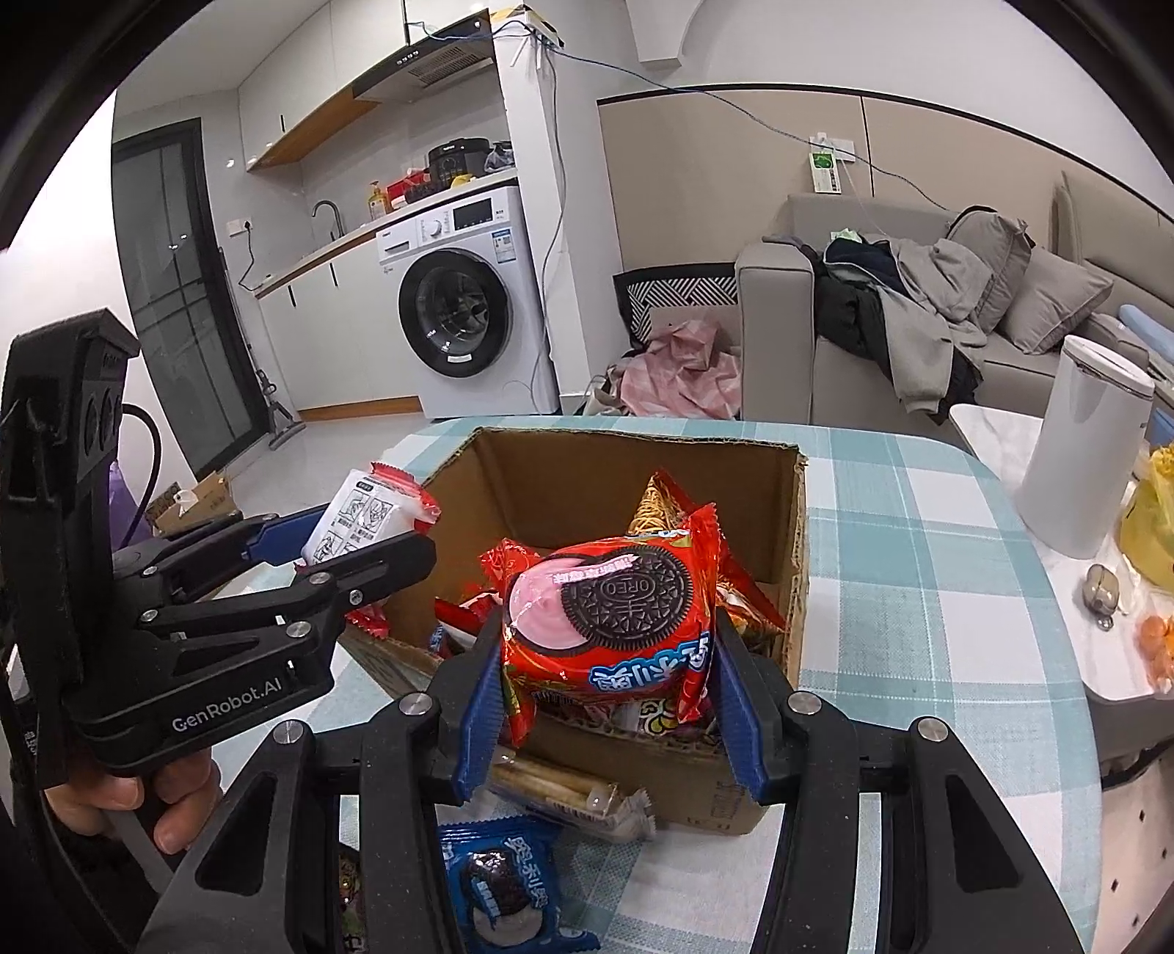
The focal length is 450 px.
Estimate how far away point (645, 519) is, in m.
0.17
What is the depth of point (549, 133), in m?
1.00
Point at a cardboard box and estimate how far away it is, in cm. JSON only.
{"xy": [540, 488], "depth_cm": 28.2}
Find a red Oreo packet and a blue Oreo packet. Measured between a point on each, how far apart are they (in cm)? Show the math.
Red Oreo packet: pixel (601, 621), depth ≈ 9.9 cm
Blue Oreo packet: pixel (499, 866), depth ≈ 13.5 cm
Offset across the image ≈ 12.6 cm
Depth offset = 13.5 - 9.9 = 3.6 cm
Distance = √(offset across the image² + depth offset²) = √(12.6² + 3.6²) = 13.1 cm
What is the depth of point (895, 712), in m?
0.18
